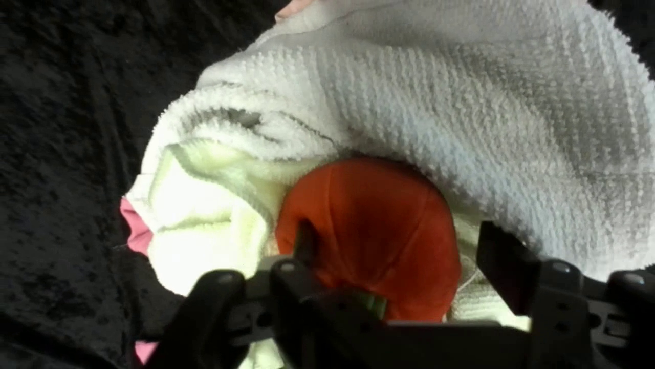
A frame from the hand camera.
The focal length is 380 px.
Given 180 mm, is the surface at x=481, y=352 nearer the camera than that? yes
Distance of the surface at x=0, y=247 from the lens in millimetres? 317
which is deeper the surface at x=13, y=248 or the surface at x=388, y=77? surface at x=13, y=248
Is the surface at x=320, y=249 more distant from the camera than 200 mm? no
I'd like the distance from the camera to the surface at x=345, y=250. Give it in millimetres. 137
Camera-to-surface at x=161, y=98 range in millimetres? 242
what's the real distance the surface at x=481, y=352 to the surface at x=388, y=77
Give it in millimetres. 100
